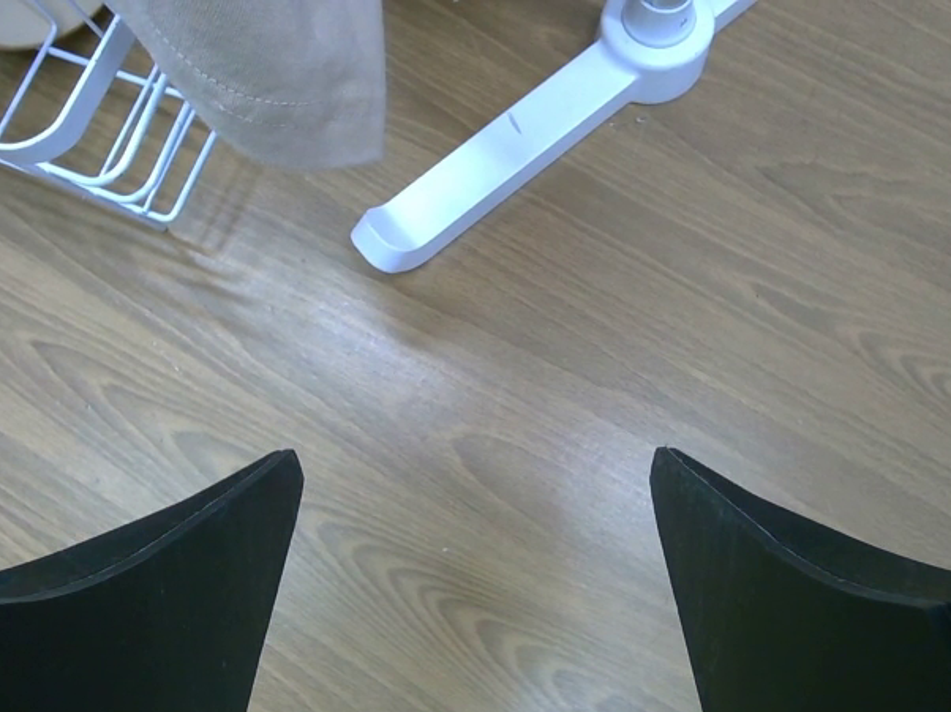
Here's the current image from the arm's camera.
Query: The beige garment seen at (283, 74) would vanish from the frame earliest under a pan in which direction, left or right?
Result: right
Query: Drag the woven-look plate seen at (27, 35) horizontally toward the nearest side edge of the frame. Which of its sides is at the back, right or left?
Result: right
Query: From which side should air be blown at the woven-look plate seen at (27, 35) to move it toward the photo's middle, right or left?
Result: left
